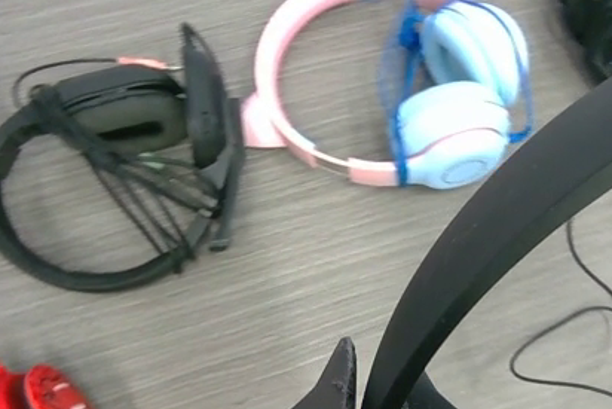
> gripper aperture needed for the earcup at x=467, y=42?
(A) 5.9 cm (B) 11.7 cm (C) 47.3 cm (D) 23.6 cm
A
> How long is the earcup at x=467, y=42, measured along its longest visible side?
(A) 8.2 cm (B) 17.8 cm (C) 3.8 cm (D) 38.6 cm
A
> How far do you reckon the earcup at x=467, y=42 is from the headphones at x=450, y=131?
(A) 7.2 cm (B) 3.6 cm (C) 5.1 cm
A
